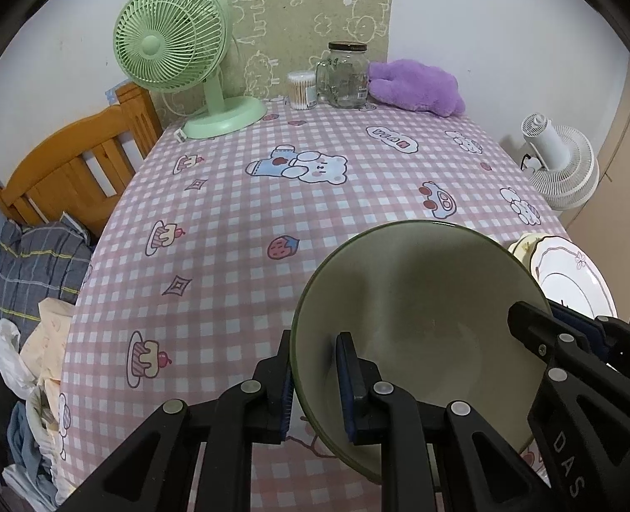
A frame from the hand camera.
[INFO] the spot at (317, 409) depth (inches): 3.3
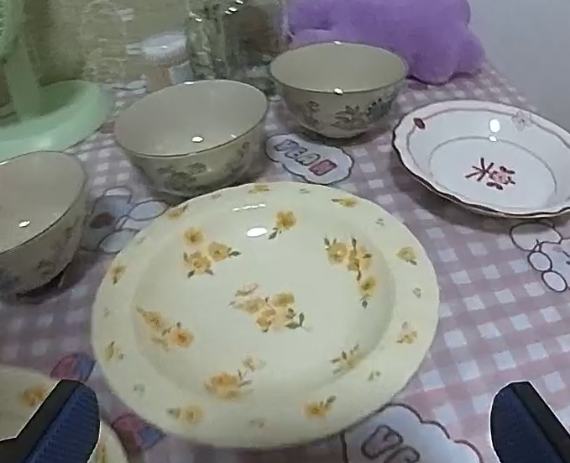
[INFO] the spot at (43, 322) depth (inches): 13.1
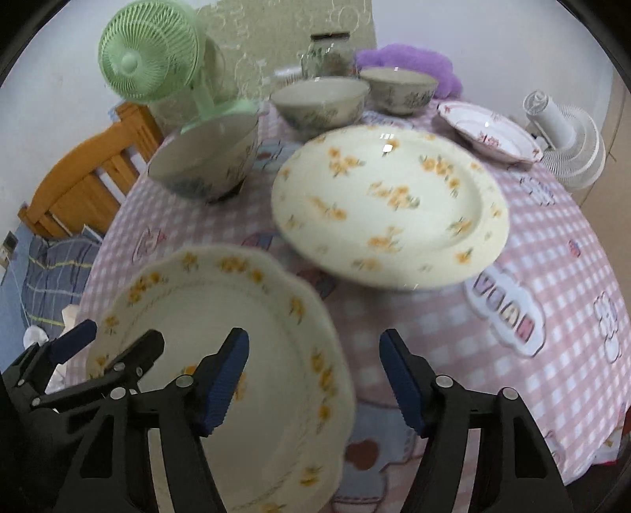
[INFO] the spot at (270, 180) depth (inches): 10.0
